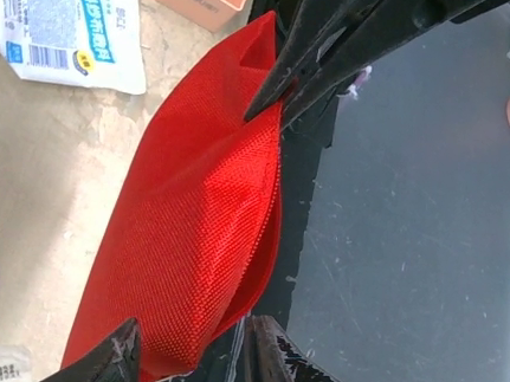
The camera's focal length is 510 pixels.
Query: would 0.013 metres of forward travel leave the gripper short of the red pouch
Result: Yes.
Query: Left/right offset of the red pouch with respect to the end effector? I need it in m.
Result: Left by 0.005 metres.
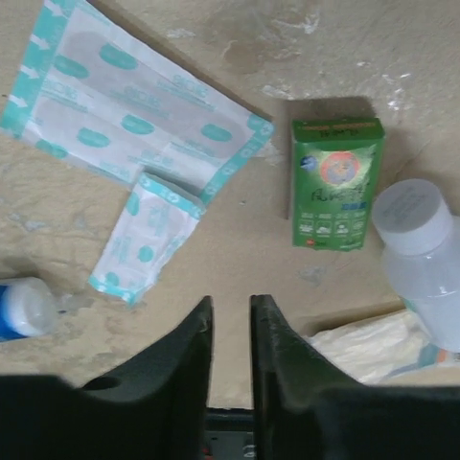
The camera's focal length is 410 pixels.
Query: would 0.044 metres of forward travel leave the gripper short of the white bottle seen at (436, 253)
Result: No.
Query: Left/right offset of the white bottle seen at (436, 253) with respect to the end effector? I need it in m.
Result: Right by 0.080 metres.
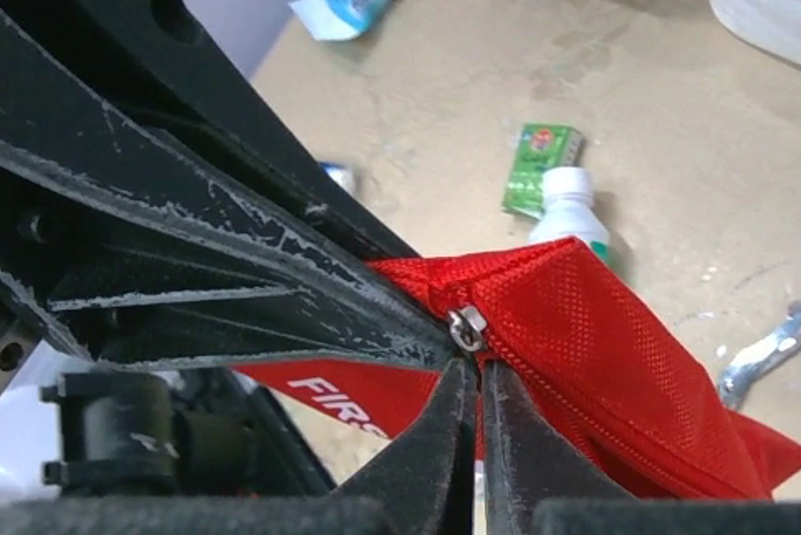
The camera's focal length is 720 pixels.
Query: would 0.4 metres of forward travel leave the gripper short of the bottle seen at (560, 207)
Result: No.
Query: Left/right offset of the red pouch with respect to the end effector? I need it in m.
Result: Right by 0.027 metres.
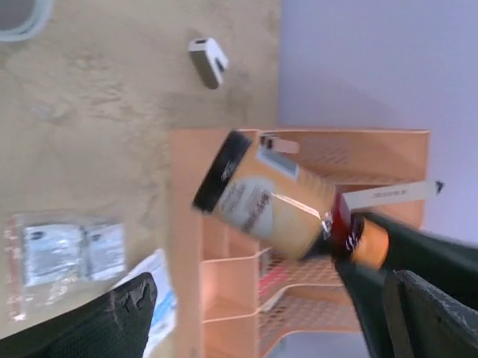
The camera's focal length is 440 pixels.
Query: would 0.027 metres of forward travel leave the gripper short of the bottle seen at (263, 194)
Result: Yes.
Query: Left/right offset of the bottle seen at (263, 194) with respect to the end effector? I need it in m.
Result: Left by 0.009 metres.
